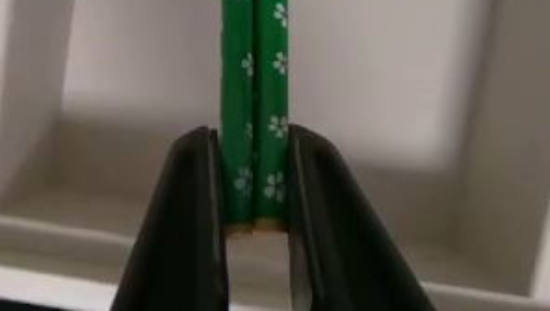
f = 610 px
**Depth to point [519, 278], please. A rough figure will do. Don't use digits.**
three hundred eighty-six millimetres

**Depth to point [108, 127], please. A rough figure will do. Don't use digits.**
four hundred seventy-one millimetres

**Depth to point [476, 237], please. A rough figure will do. Don't use digits.**
four hundred fifty-two millimetres

**Depth to point [485, 34], please. A rough figure will do. Don't use digits.**
four hundred eighty-six millimetres

